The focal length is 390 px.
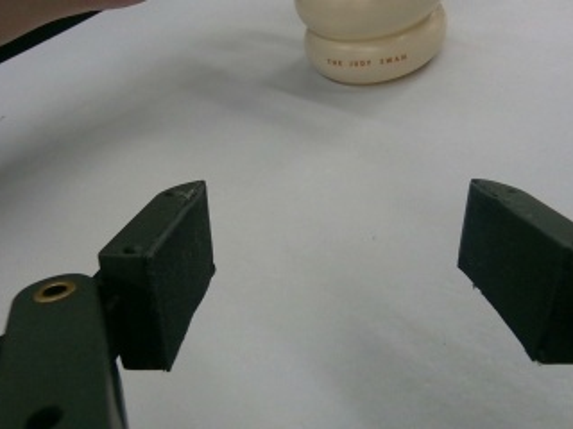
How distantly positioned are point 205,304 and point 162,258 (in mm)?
115

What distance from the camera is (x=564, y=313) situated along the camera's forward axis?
7.1cm

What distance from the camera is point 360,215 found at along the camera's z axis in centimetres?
19.6

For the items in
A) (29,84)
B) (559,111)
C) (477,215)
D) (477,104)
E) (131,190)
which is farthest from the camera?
(29,84)

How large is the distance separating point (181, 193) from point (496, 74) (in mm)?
237

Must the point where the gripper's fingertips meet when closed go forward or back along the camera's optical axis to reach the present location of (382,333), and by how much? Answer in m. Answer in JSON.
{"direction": "forward", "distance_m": 0.041}

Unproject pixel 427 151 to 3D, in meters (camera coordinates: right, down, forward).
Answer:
(0.079, -0.036, 0.214)

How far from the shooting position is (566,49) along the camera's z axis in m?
0.245

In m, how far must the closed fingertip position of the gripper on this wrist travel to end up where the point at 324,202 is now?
0.097

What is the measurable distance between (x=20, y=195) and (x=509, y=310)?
0.314 meters

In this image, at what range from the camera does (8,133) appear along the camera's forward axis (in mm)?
359

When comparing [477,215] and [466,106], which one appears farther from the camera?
[466,106]

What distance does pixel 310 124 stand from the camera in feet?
0.846

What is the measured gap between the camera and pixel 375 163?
0.716 ft

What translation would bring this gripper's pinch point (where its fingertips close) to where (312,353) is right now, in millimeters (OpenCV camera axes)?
(-5, 49, 44)

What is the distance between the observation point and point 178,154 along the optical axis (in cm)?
27.1

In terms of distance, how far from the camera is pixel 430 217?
7.24 inches

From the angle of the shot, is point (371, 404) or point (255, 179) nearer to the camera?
point (371, 404)

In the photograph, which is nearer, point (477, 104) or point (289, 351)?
point (289, 351)

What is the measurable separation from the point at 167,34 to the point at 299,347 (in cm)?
39.1

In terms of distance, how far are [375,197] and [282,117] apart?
0.104 m

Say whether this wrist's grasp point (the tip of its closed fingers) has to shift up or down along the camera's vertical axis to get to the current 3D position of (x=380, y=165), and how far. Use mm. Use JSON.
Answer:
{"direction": "up", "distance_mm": 34}

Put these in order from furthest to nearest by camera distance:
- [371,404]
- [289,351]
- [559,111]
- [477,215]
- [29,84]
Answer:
1. [29,84]
2. [559,111]
3. [289,351]
4. [371,404]
5. [477,215]

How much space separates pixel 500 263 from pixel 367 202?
0.375 feet

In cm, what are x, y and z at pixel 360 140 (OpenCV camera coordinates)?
(4.6, -4.5, 23.5)

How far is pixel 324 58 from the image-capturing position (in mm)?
266

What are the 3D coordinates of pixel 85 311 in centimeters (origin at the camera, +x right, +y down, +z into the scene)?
(-3.2, 1.6, 6.5)
